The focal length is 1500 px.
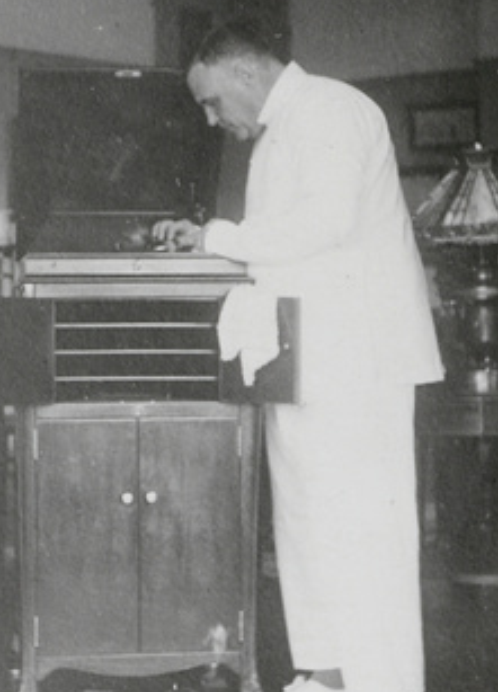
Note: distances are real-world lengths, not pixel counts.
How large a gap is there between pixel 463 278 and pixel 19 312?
2.51m

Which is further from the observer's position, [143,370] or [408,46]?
[408,46]

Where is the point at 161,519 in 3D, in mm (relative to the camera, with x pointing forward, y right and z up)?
(3889, -228, -449)

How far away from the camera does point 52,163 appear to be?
554 centimetres

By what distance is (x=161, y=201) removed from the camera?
5.53 m

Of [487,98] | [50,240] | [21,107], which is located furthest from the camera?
[487,98]

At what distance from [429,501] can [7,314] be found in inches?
150

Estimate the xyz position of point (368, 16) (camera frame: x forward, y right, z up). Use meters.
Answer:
(8.42, 0.67, 1.85)

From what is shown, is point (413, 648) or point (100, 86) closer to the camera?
point (413, 648)

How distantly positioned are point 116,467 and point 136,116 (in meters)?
1.99

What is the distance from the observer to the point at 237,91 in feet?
13.5

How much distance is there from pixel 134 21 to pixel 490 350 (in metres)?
3.23

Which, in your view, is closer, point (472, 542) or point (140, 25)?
point (472, 542)

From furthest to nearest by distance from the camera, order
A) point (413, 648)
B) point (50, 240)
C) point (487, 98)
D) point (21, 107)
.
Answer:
point (487, 98), point (21, 107), point (50, 240), point (413, 648)

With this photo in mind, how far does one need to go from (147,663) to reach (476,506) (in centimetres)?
215

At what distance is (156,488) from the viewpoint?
3882 mm

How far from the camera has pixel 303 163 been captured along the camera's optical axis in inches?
155

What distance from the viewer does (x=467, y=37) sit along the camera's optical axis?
26.6ft

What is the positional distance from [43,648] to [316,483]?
0.82 meters

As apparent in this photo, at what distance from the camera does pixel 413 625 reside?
12.8 feet

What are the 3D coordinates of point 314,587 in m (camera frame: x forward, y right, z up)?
(4.00, 0.17, -0.64)

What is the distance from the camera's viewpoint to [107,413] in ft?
12.6

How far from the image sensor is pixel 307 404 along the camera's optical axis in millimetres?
3934
